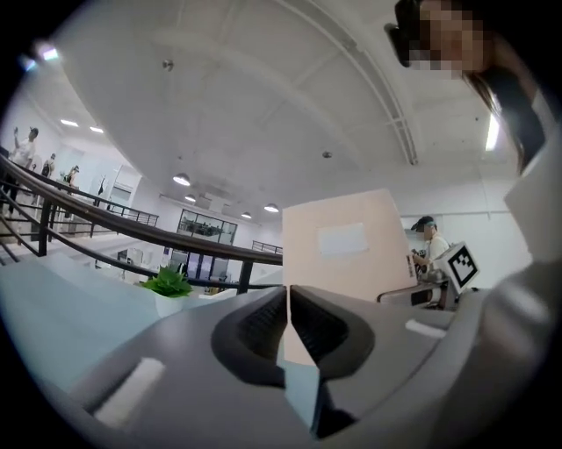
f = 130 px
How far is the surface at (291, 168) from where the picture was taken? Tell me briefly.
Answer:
It's roughly 12.5 ft from the lens.
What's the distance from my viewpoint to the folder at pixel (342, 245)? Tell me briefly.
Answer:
Estimated at 0.8 ft.
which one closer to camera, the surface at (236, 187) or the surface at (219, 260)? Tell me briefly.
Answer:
The surface at (236, 187).
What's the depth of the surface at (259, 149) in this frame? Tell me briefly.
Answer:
10.7 ft.
